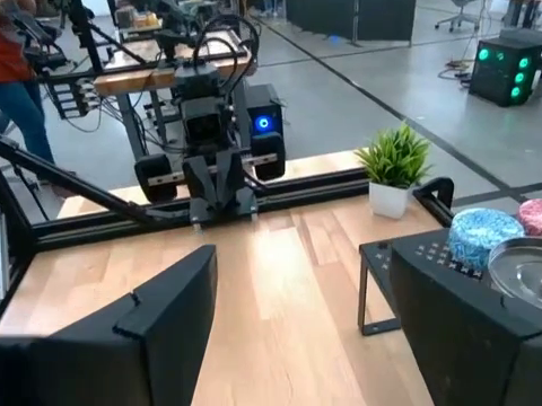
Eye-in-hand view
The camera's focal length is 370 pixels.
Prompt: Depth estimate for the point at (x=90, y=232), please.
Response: Roughly 0.67 metres from the viewpoint.

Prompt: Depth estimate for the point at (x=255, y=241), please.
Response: Roughly 0.63 metres from the viewpoint.

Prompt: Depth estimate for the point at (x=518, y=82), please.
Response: Roughly 3.08 metres from the viewpoint.

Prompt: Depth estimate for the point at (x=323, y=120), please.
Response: Roughly 3.10 metres from the viewpoint.

